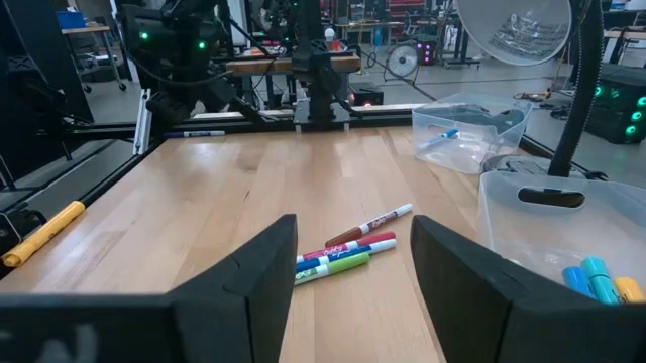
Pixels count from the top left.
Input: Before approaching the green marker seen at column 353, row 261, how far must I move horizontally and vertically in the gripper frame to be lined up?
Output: right by 2.1 centimetres, then down by 13.9 centimetres
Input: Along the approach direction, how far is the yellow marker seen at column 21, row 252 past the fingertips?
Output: 22.0 centimetres
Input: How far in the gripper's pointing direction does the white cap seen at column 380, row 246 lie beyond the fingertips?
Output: 21.2 centimetres
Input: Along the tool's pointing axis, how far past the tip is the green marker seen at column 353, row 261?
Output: 19.0 centimetres
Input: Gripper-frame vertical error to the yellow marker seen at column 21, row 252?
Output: down by 14.9 centimetres
